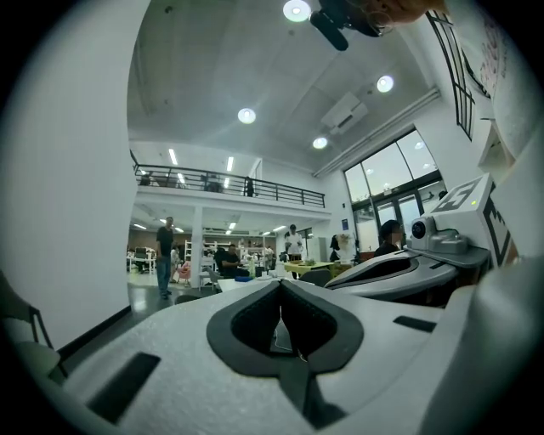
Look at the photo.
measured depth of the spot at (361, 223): 4.634 m.
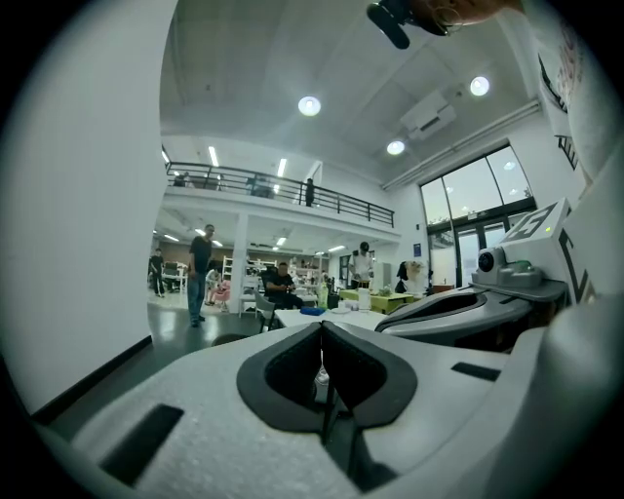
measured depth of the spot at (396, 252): 5.432 m.
